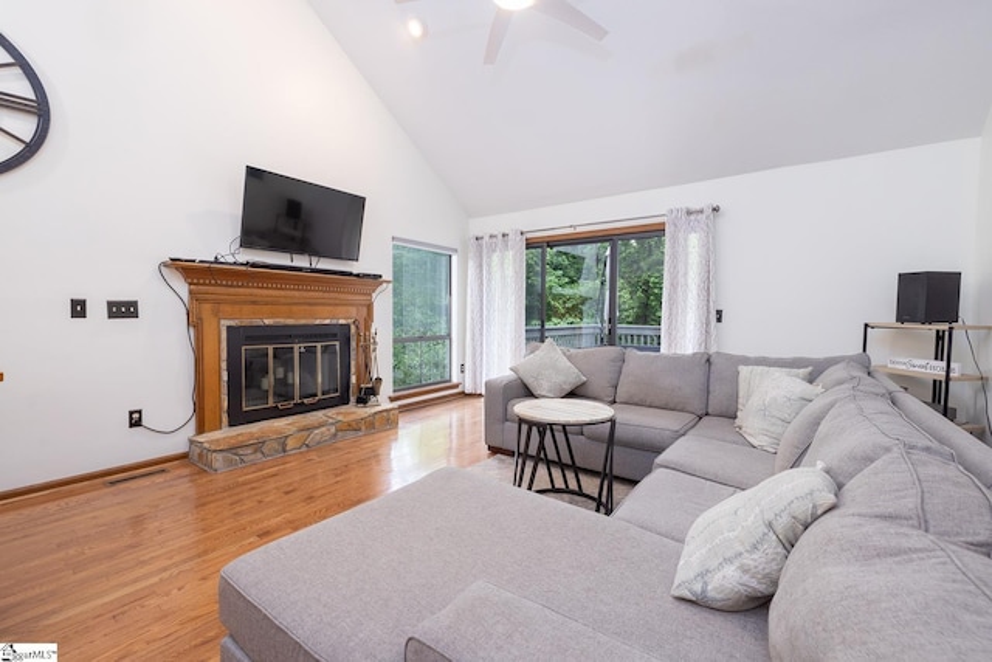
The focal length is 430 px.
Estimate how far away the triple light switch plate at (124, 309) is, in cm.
281.8
